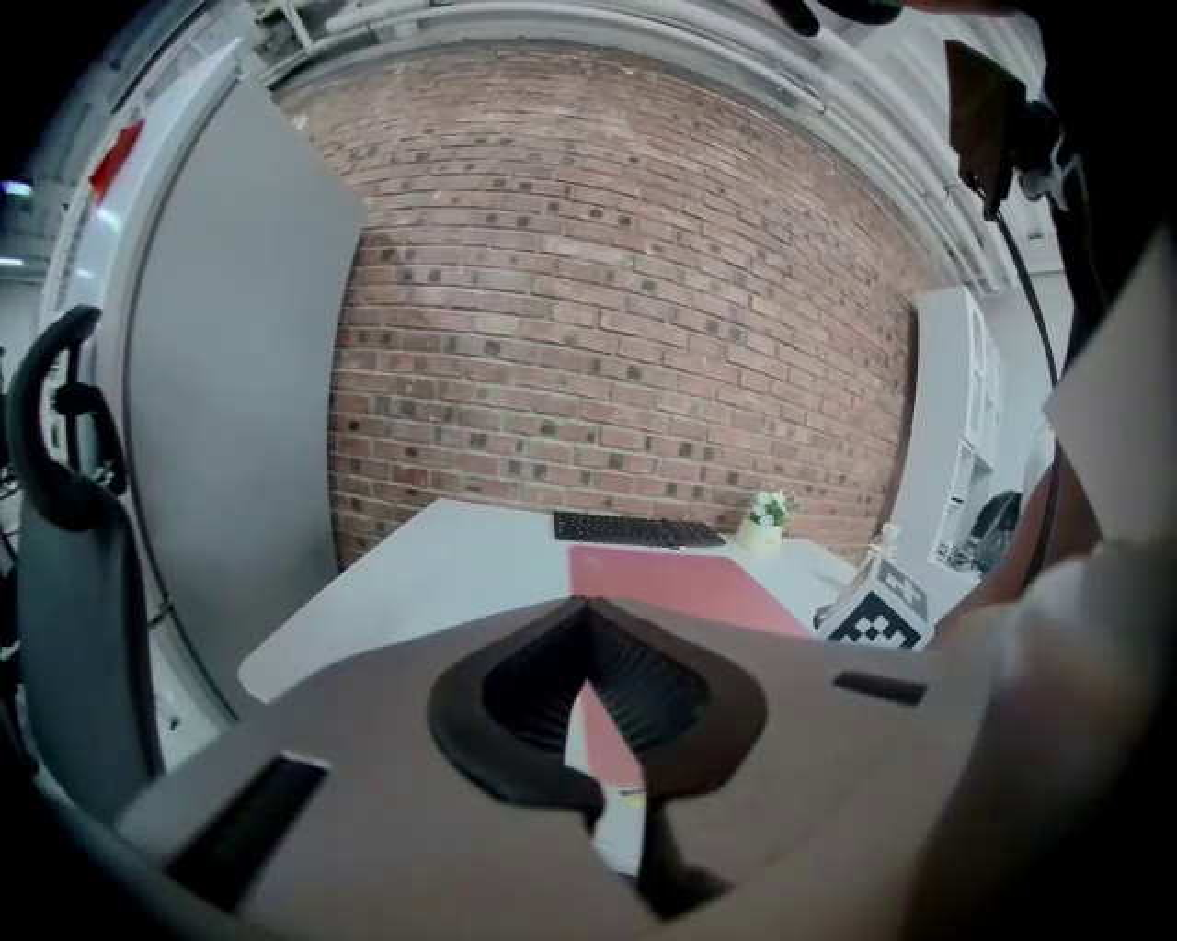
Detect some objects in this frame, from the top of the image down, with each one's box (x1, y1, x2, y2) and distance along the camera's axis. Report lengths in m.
- black keyboard: [554, 511, 725, 548], 0.626 m
- white flower pot: [736, 516, 783, 557], 0.660 m
- pink desk mat: [570, 546, 809, 787], 0.477 m

